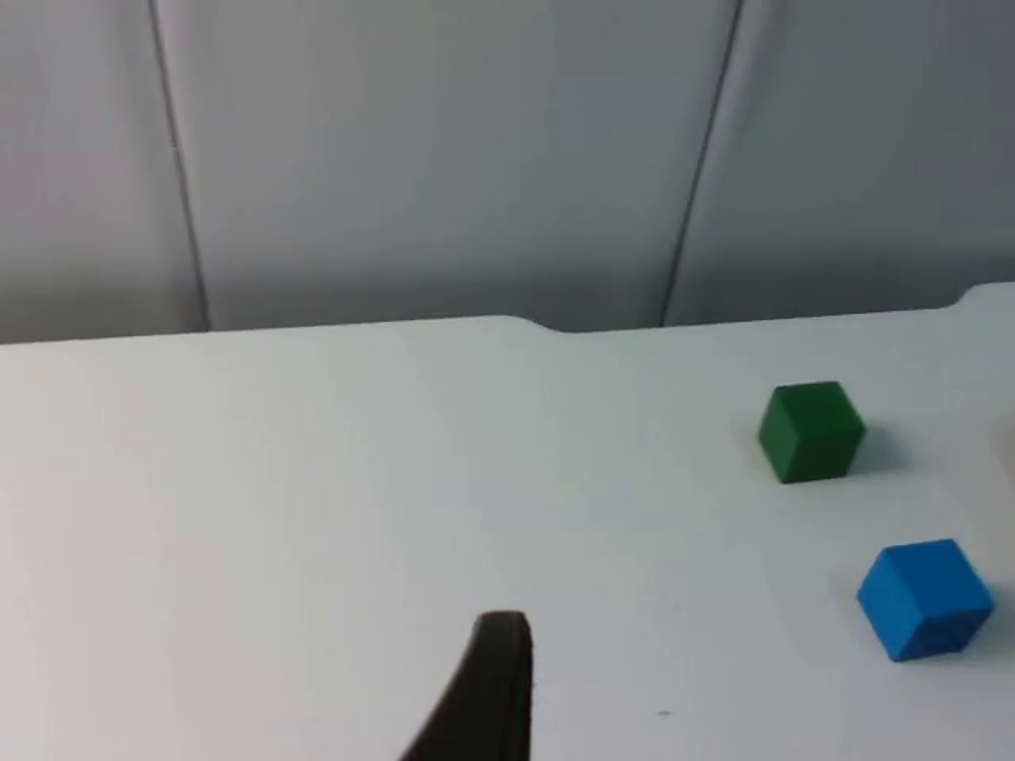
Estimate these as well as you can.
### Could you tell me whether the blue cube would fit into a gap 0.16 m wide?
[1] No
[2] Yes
2

